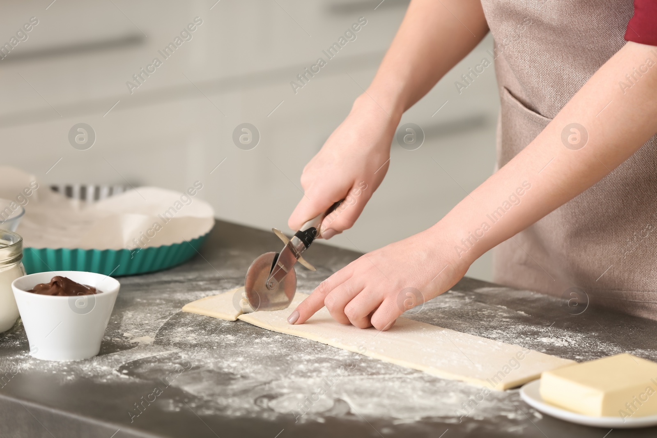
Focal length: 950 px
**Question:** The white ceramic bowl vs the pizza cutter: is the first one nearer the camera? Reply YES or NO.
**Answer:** YES

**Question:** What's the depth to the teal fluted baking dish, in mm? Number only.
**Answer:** 1171

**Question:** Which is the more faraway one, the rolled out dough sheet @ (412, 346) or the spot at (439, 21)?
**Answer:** spot at (439, 21)

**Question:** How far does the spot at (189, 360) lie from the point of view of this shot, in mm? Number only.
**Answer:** 951

